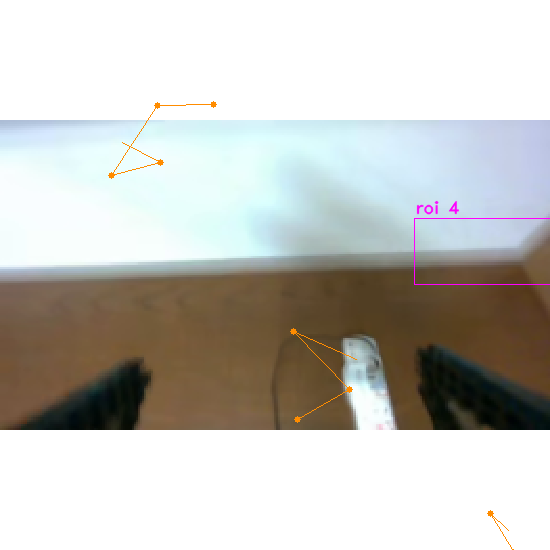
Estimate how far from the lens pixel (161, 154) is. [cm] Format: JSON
{"value_cm": 43.8}
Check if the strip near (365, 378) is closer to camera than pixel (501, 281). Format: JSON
{"value": true}
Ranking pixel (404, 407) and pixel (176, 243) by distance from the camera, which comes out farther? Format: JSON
{"value": "pixel (176, 243)"}
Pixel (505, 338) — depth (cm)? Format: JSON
{"value_cm": 56.7}
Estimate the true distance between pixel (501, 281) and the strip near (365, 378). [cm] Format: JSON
{"value_cm": 43.2}
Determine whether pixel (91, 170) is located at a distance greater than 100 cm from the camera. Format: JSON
{"value": false}
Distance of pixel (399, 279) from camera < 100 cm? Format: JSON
{"value": true}
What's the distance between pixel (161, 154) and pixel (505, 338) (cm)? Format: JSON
{"value_cm": 74.1}
